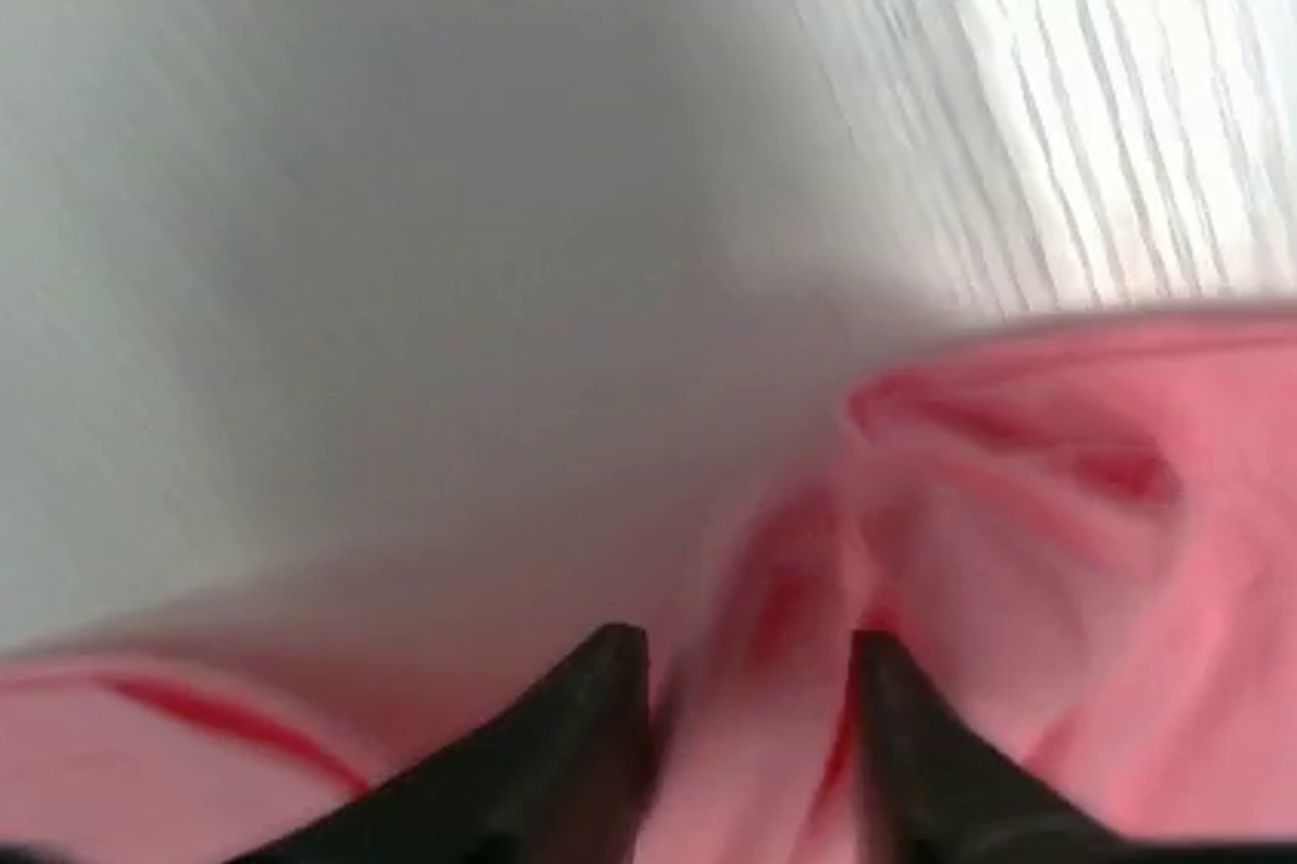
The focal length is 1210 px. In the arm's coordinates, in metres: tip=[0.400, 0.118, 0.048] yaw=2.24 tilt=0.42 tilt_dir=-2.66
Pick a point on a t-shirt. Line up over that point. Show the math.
T-shirt: pixel (1212, 539)
Where the gripper would land: (737, 548)
Gap right in the image ≈ 0.068 m
Gap up in the image ≈ 0.001 m
Image right, in the arm's axes = (cos(yaw), sin(yaw)) = (cos(2.24), sin(2.24)) = (-0.620, 0.784)
Image up, in the arm's axes = (-sin(yaw), cos(yaw)) = (-0.784, -0.620)
Move = gap right * image right + gap up * image up = 0.068 * (-0.620, 0.784) + 0.001 * (-0.784, -0.620) = (-0.043, 0.053) m
New position = tip + move = (0.400, 0.118) + (-0.043, 0.053) = (0.357, 0.171) m
Distance to move = sqrt((-0.043)^2 + 0.053^2) = 0.068 m
Lined up before the move (within 0.02 m)? 0.068 >= 0.02, so no
